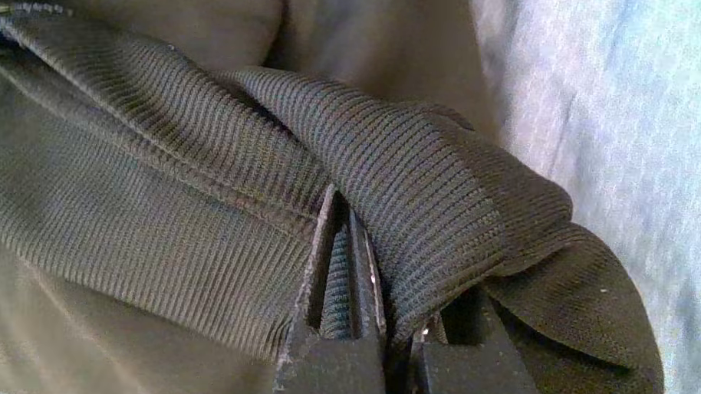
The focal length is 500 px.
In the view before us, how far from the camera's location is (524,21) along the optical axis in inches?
8.67

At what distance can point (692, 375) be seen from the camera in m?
0.194

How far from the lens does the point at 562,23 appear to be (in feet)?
0.699

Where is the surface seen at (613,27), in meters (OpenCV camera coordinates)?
(0.107, -0.069, 0.204)

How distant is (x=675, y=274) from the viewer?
19.4cm

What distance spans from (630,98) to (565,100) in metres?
0.024

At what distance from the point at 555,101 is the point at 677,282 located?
0.086m

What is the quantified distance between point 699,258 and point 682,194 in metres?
0.025

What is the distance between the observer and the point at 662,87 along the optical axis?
196 millimetres

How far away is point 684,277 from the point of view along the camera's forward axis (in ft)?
0.633

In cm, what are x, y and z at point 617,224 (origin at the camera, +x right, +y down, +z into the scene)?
(10.9, 1.1, 20.3)

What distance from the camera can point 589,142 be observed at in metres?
0.209

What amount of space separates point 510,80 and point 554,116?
0.98 inches

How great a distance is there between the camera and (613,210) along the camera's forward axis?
20.4 cm

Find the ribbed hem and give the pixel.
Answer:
(403, 177)
